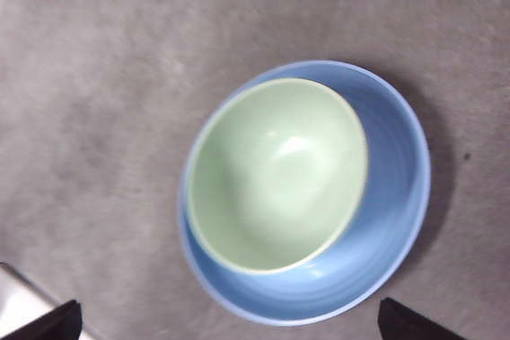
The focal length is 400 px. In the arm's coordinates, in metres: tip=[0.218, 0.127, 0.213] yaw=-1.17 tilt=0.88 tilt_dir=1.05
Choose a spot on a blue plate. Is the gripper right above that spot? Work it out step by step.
Blue plate: pixel (315, 291)
Where the gripper would land: (395, 327)
Error right in the picture: about -0.050 m
Error up in the picture: about 0.025 m
Picture right, in the arm's axes = (cos(yaw), sin(yaw)) = (cos(-1.17), sin(-1.17)) = (0.390, -0.921)
Picture up, in the arm's axes = (-sin(yaw), cos(yaw)) = (0.921, 0.390)
Move = error right * picture right + error up * picture up = -0.050 * (0.390, -0.921) + 0.025 * (0.921, 0.390) = (0.004, 0.056) m
New position = tip + move = (0.218, 0.127) + (0.004, 0.056) = (0.222, 0.183) m
Distance to move = sqrt(0.004^2 + 0.056^2) = 0.056 m
Lined up (within 0.02 m)? 0.056 >= 0.02, so no
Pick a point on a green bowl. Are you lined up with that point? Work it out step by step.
Green bowl: pixel (277, 173)
Where the gripper would land: (395, 327)
Error right in the picture: about -0.075 m
Error up in the picture: about 0.121 m
Picture right, in the arm's axes = (cos(yaw), sin(yaw)) = (cos(-1.17), sin(-1.17)) = (0.390, -0.921)
Picture up, in the arm's axes = (-sin(yaw), cos(yaw)) = (0.921, 0.390)
Move = error right * picture right + error up * picture up = -0.075 * (0.390, -0.921) + 0.121 * (0.921, 0.390) = (0.082, 0.116) m
New position = tip + move = (0.218, 0.127) + (0.082, 0.116) = (0.300, 0.243) m
Distance to move = sqrt(0.082^2 + 0.116^2) = 0.142 m
Lined up (within 0.02 m)? 0.142 >= 0.02, so no
